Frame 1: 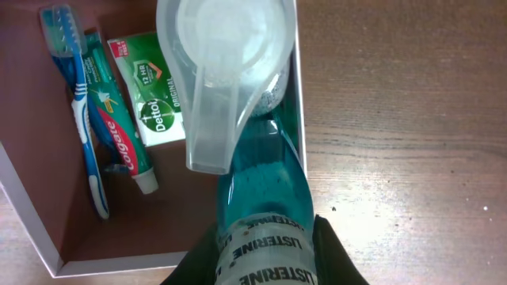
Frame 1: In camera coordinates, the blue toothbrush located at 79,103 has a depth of 0.216 meters.
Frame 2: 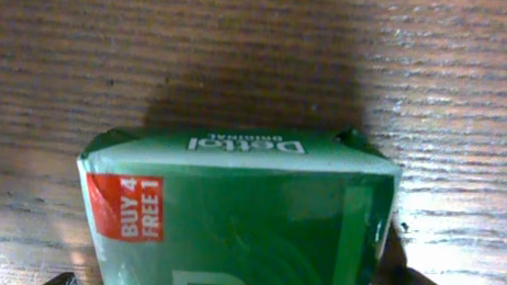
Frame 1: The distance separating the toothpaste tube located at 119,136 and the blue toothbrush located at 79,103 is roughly 0.041 meters.
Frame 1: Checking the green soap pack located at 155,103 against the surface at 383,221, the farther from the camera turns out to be the surface at 383,221.
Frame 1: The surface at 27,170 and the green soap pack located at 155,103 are 0.102 meters apart.
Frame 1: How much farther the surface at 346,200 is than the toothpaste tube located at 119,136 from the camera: 0.049 meters.
